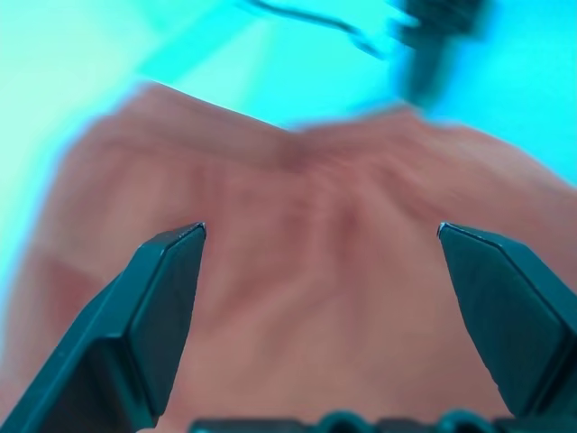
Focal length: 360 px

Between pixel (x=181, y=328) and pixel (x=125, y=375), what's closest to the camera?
Pixel (x=125, y=375)

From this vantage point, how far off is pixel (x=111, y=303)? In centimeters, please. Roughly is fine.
Around 7 cm

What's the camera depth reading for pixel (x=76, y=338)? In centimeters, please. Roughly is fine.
Around 6 cm

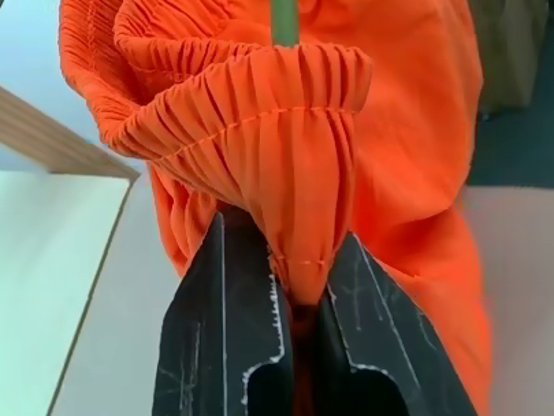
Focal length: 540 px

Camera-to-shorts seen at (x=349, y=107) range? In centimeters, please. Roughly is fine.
Around 7 cm

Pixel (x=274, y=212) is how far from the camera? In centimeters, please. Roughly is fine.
Around 7 cm

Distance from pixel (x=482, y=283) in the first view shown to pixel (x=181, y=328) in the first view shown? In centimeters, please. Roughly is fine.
Around 7 cm

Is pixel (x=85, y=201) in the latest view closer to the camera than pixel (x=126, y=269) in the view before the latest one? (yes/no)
No

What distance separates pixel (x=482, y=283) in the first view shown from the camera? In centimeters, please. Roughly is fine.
Around 8 cm

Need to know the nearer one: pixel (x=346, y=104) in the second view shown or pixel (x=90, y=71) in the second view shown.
Pixel (x=346, y=104) in the second view shown

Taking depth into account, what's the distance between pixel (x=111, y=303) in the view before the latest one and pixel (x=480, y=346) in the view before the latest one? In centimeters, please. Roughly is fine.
Around 8 cm

